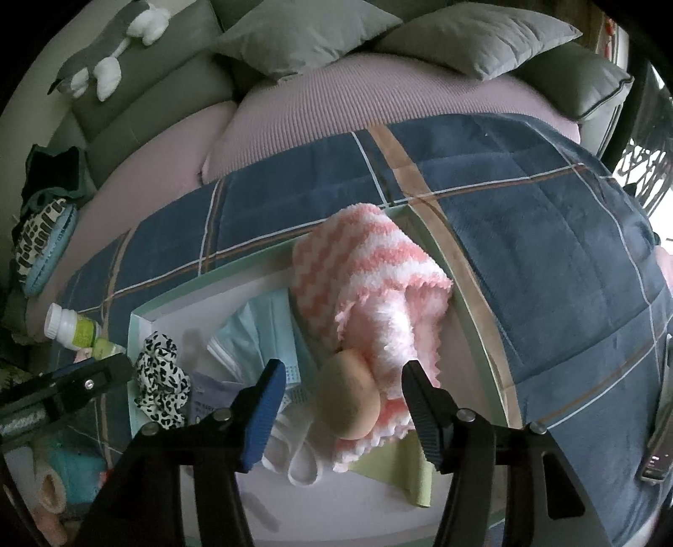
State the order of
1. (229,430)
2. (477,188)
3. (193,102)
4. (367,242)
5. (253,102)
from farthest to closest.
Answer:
(193,102), (253,102), (477,188), (367,242), (229,430)

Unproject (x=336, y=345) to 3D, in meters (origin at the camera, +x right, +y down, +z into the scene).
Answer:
(-0.003, 0.029, 0.151)

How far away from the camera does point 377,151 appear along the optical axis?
0.847 feet

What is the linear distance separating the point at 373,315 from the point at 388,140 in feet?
0.800

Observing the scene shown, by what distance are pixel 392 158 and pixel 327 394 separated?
0.782 ft

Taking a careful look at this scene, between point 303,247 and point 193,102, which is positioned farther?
point 193,102

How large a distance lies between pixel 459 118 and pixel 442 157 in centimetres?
10.8

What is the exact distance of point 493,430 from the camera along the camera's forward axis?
0.063 m

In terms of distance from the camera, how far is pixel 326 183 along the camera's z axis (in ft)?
0.817

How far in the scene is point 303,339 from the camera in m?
0.171

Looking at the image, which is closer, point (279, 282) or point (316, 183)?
point (279, 282)

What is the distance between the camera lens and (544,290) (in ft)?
0.502

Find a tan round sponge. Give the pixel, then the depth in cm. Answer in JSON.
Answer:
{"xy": [349, 395], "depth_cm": 12.6}

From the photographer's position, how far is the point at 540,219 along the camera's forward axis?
0.174 metres

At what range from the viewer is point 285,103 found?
378mm

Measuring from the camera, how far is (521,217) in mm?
181

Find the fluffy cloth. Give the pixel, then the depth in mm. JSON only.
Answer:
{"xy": [370, 269], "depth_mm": 119}

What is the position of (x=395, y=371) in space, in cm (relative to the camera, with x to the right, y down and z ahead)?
(2.6, 3.7, 12.1)

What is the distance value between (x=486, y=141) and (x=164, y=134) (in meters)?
0.866
